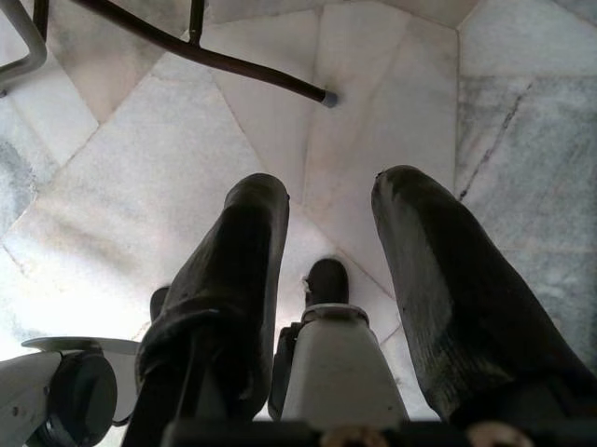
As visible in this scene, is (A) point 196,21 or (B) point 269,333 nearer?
(B) point 269,333

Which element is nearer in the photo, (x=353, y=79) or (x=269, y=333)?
(x=269, y=333)

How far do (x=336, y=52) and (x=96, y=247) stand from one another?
1.847 ft

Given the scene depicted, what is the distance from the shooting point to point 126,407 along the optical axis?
1.342 feet

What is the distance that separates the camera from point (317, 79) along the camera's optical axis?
0.660m

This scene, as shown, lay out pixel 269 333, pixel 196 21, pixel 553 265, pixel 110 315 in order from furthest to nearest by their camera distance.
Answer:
pixel 110 315
pixel 553 265
pixel 196 21
pixel 269 333

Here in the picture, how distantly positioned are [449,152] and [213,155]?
413mm

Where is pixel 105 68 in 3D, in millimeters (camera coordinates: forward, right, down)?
(695, -362, -284)

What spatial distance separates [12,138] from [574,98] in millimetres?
1016

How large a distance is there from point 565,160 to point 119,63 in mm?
807

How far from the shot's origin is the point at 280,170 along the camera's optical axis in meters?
0.664

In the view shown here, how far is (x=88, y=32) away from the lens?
69.7cm

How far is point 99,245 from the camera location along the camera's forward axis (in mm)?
697

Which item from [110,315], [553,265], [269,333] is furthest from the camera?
[110,315]

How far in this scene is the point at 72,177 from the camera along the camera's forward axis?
703 mm

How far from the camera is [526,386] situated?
2.82 inches

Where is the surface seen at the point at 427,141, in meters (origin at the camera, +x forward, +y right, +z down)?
(0.647, 0.219, -0.137)

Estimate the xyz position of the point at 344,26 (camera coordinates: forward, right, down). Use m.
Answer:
(0.659, 0.078, -0.341)

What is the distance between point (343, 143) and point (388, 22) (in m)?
0.226

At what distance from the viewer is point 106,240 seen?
27.39 inches

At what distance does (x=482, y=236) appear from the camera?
0.268ft

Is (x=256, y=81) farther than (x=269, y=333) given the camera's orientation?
Yes

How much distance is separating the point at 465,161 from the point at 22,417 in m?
0.658
